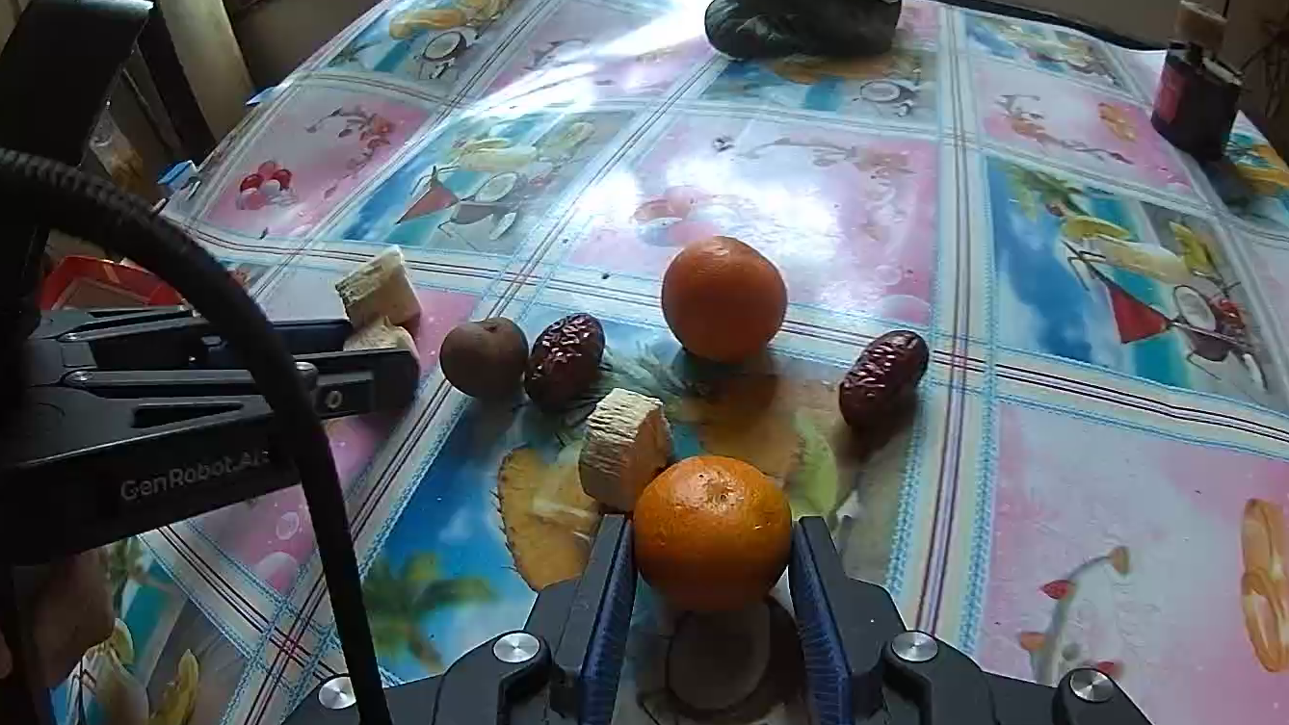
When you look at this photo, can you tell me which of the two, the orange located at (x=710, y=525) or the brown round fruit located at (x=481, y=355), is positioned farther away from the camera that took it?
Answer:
the brown round fruit
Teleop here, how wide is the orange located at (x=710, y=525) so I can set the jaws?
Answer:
0.031 m
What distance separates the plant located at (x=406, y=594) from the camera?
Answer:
0.135 m
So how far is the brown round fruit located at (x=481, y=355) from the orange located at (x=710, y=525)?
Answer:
0.086 m
